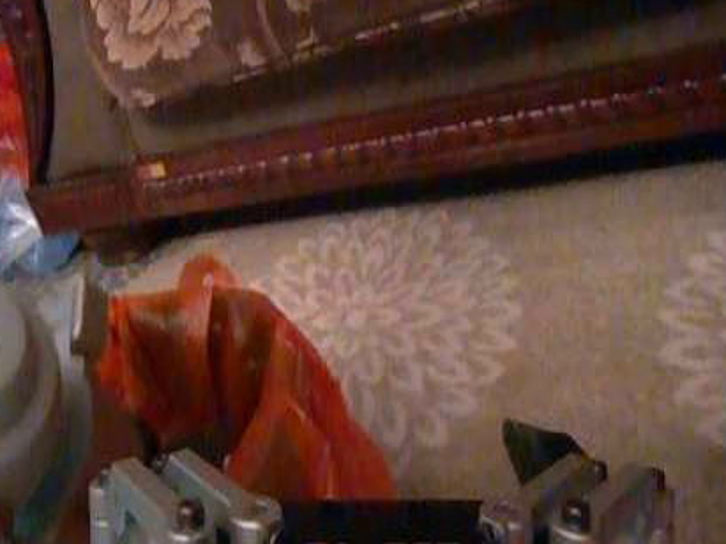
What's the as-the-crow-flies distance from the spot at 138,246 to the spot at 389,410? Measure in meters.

0.658 m

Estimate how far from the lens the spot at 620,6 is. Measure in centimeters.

72.5 cm

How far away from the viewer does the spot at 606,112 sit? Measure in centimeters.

77.5 cm

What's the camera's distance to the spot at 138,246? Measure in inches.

44.3 in

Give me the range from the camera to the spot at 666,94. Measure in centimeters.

75.2 cm

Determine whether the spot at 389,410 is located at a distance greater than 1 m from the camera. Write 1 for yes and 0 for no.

0

